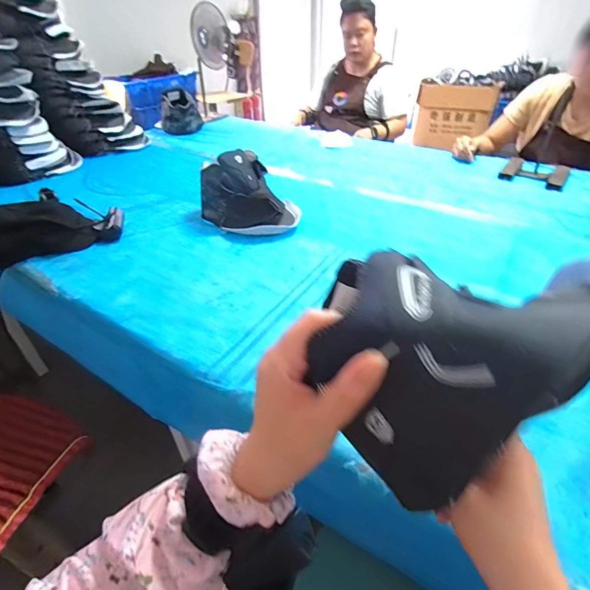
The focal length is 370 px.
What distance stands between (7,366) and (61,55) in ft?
3.971

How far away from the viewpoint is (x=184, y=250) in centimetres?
83.9

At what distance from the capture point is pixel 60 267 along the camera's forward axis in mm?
793

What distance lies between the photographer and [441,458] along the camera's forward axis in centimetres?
20.1

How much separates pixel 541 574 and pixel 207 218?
0.864 m

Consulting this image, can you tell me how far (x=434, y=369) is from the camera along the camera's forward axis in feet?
0.634

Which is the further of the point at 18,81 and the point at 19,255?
the point at 18,81

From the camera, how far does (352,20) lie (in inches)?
63.44

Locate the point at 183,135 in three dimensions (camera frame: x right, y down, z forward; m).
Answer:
(-0.469, -0.669, 1.563)

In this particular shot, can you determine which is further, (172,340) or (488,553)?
(172,340)

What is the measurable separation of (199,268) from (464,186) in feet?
2.583

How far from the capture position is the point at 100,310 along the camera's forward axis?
0.689 meters

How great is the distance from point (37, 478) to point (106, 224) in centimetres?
56.0

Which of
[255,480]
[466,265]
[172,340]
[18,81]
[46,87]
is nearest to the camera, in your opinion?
[255,480]

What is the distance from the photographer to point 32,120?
118.7 cm

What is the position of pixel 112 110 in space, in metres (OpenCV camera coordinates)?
(-0.671, -0.679, 1.371)

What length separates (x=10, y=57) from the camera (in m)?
1.072

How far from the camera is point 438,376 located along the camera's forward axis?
193mm

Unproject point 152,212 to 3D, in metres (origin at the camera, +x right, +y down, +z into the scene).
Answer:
(-0.377, -0.220, 0.985)

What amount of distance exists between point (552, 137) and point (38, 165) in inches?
69.60

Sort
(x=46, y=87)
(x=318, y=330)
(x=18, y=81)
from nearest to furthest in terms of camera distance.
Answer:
(x=318, y=330), (x=18, y=81), (x=46, y=87)

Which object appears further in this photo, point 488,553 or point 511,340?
point 488,553

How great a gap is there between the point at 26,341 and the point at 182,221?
3.573ft
